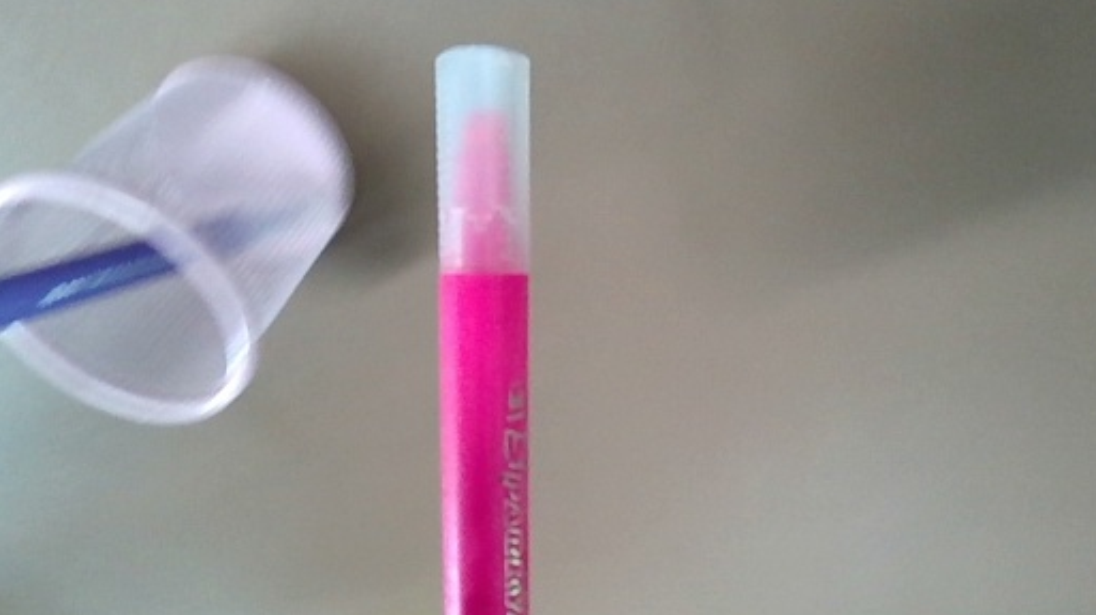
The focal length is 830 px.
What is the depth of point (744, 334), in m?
0.335
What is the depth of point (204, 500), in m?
0.491
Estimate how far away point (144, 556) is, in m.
0.552
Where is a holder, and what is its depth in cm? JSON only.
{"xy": [157, 235], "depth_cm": 22.4}
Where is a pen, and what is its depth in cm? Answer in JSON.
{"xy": [490, 417], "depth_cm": 13.6}
